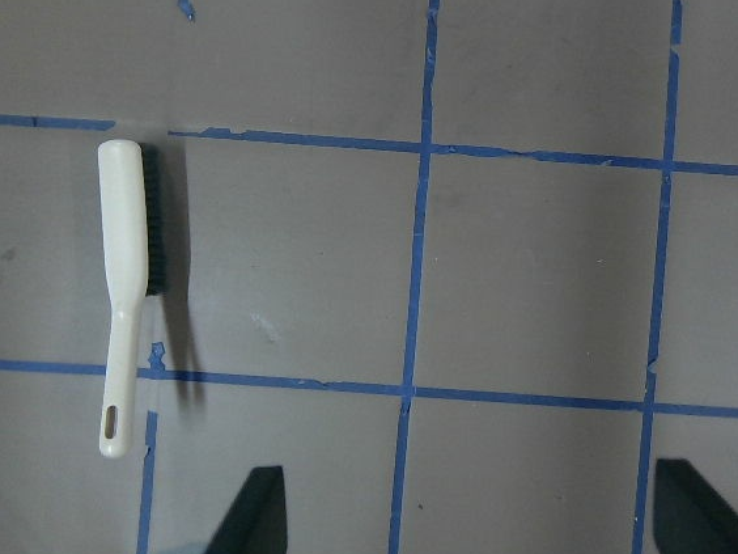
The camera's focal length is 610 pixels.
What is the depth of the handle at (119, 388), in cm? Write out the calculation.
Real size ≈ 12.4 cm
Edge pixels: (113, 457), (127, 309)
Apparent size = √((127 − 113)² + (457 − 309)²) = 149 px
Distance = focal length × real size ÷ apparent size = 610 × 12.4 ÷ 149 = 50.8 cm
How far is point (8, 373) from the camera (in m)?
0.587
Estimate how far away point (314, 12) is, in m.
0.588
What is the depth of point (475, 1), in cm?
58.9
